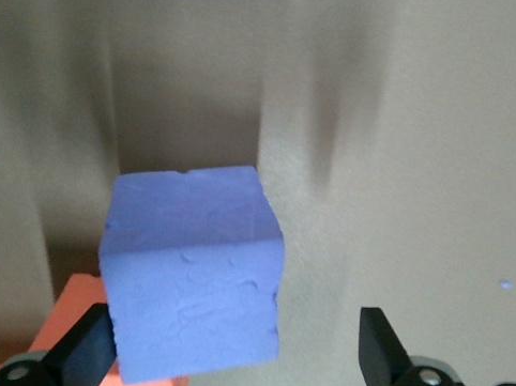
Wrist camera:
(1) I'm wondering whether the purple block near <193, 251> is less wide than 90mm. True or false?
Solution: True.
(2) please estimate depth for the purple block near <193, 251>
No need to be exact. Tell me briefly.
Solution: The depth of the purple block near <193, 251> is 13cm.
